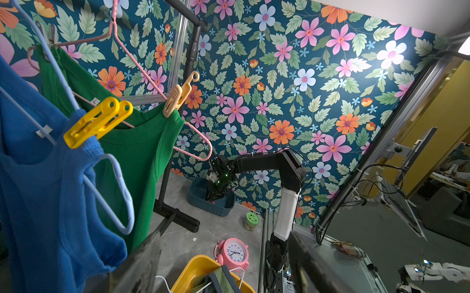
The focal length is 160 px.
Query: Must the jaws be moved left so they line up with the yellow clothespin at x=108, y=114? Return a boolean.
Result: true
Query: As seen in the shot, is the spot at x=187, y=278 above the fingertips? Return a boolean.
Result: false
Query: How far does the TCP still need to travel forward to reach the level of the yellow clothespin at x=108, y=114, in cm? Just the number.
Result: 6.3
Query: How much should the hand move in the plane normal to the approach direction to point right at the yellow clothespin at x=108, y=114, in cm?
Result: left 9.2, then up 5.2
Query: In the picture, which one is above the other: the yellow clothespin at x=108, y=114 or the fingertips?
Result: the yellow clothespin at x=108, y=114
